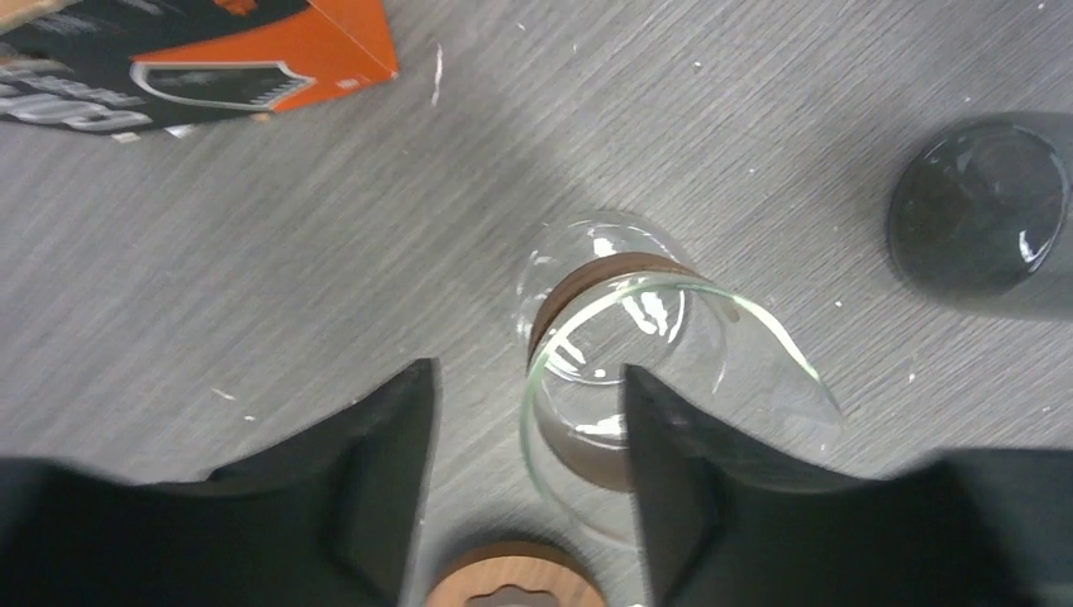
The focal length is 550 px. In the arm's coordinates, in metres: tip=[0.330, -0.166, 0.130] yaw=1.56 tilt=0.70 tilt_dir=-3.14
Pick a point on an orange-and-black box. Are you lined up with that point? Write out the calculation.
Orange-and-black box: at (190, 57)
Where the gripper would land if lowered vertically: (533, 303)
Offset right in the picture ≈ -0.100 m
Offset up in the picture ≈ 0.089 m
Picture right, in the arm's axes = (cos(yaw), sin(yaw)) = (cos(1.56), sin(1.56)) = (0.011, 1.000)
Picture up, in the arm's axes = (-sin(yaw), cos(yaw)) = (-1.000, 0.011)
Move = offset right × picture right + offset up × picture up = -0.100 × (0.011, 1.000) + 0.089 × (-1.000, 0.011) = (-0.090, -0.099) m
New position = tip + move = (0.330, -0.166) + (-0.090, -0.099) = (0.240, -0.265) m
Length of the move = √((-0.090)² + (-0.099)²) = 0.134 m
Lined up (within 0.02 m)? 0.134 ≥ 0.02, so no
